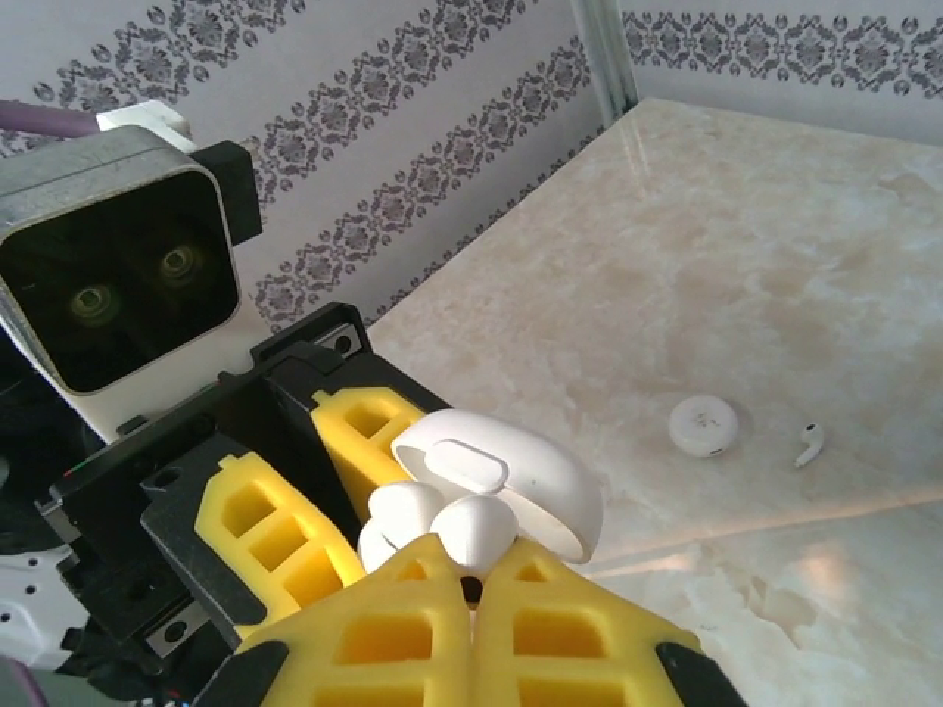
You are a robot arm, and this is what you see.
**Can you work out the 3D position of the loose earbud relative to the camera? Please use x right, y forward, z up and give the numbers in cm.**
23.6, 40.4, -5.6

